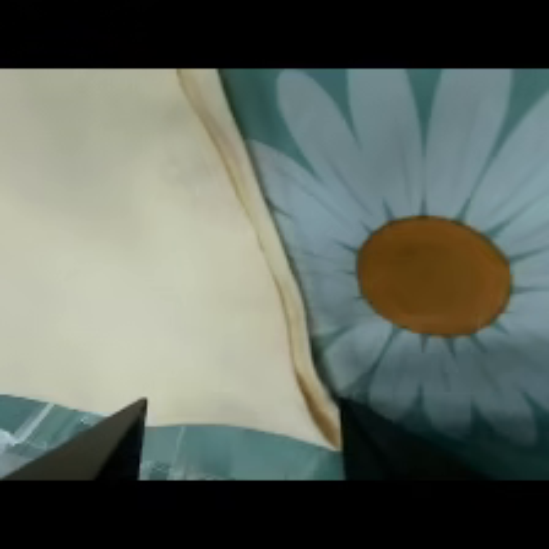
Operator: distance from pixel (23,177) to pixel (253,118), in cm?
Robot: Close to 9.5 centimeters.
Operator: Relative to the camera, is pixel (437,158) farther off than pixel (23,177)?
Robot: no
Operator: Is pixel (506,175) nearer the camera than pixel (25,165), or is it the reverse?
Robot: Pixel (506,175) is closer to the camera.
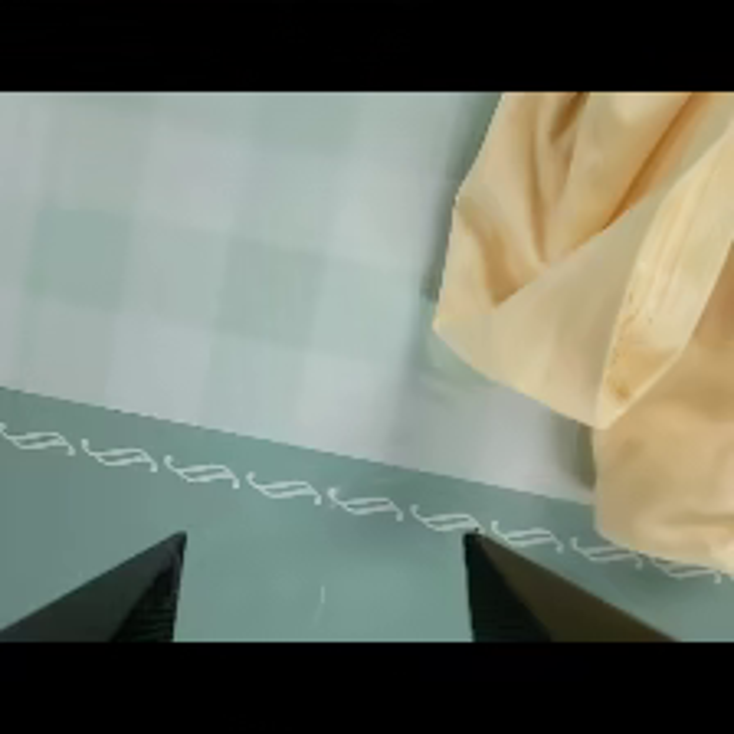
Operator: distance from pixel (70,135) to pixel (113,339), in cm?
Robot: Close to 8.2 centimeters.
